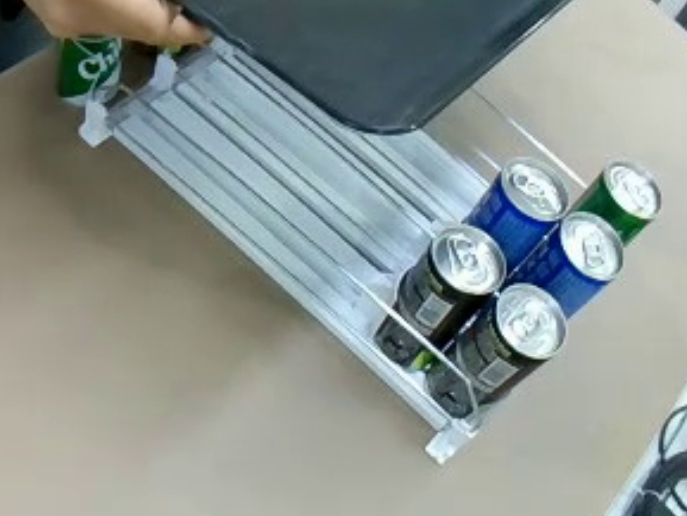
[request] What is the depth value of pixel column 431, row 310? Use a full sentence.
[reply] The distance between the lens and pixel column 431, row 310 is 563 mm.
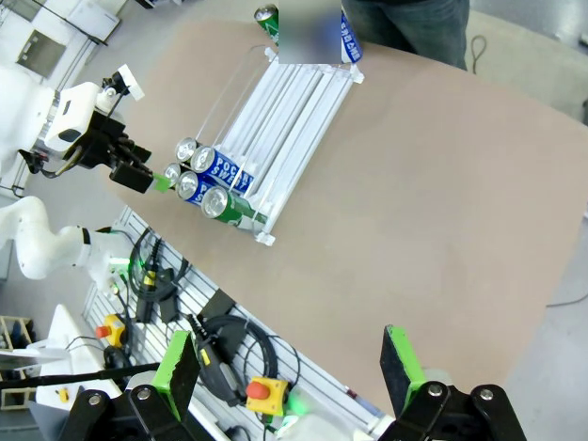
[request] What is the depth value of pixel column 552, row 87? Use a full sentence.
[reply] The distance between the lens and pixel column 552, row 87 is 1214 mm.
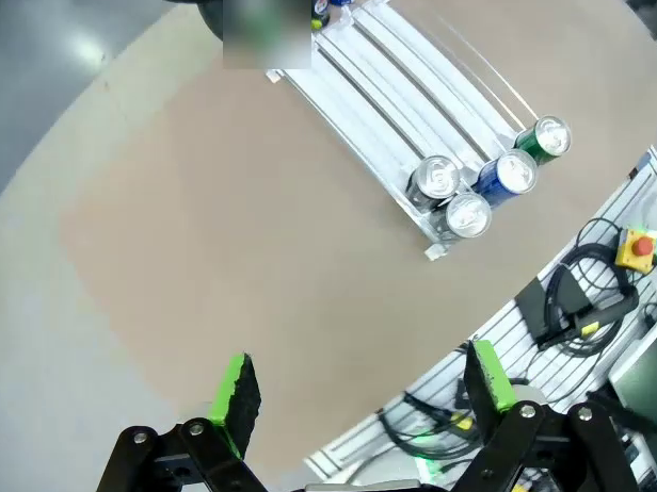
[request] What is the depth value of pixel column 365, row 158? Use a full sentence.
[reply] The distance between the lens and pixel column 365, row 158 is 547 mm.
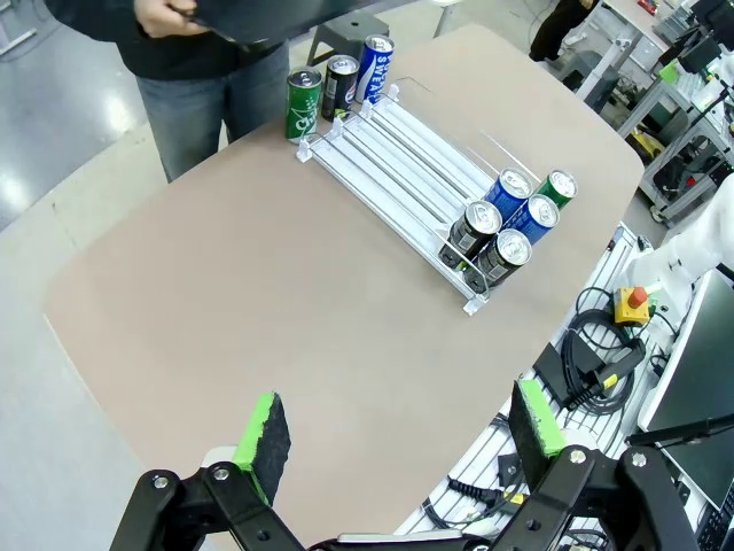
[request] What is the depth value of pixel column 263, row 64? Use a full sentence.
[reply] The distance between the lens and pixel column 263, row 64 is 760 mm.
